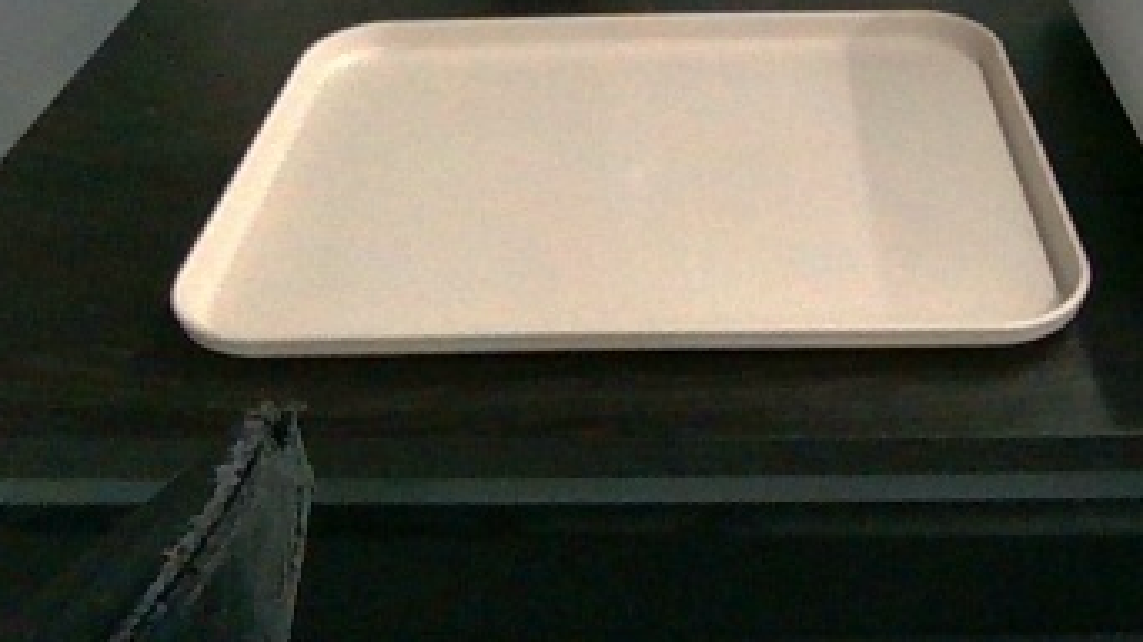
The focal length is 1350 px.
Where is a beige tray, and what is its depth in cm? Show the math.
Pixel: (706, 175)
Endpoints: (230, 190), (1052, 174)
Apparent span = sqrt((1052 - 230)**2 + (190 - 174)**2) = 822 px
Real span ~ 29.9 cm
Distance = focal length * real span / apparent span = 1350 * 29.9 / 822 = 49.1 cm
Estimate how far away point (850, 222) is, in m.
0.482
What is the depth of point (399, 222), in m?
0.492
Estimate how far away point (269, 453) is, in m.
0.091
